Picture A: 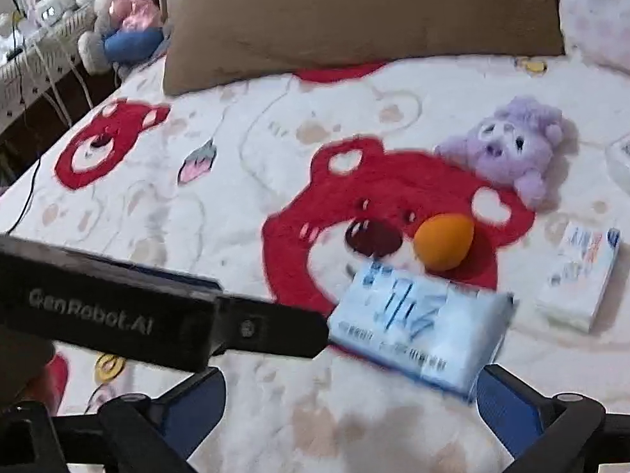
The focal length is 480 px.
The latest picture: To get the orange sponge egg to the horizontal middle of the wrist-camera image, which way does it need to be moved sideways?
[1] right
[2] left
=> 2
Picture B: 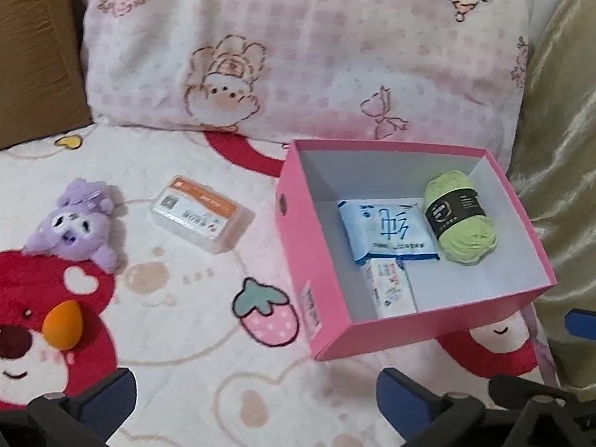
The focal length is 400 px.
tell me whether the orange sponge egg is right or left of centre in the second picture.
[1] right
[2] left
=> 2
